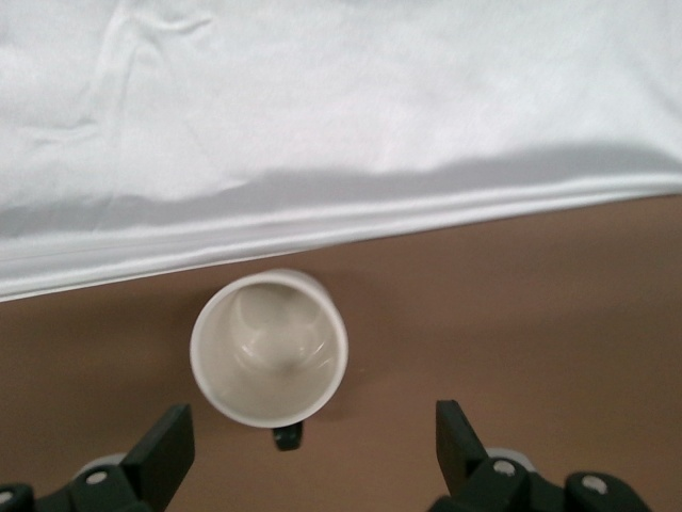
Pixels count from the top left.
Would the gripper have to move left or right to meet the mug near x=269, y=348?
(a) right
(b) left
b

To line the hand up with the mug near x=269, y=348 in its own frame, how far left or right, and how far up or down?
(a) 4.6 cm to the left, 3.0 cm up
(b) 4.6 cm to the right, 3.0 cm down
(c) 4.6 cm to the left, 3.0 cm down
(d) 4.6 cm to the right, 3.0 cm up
c

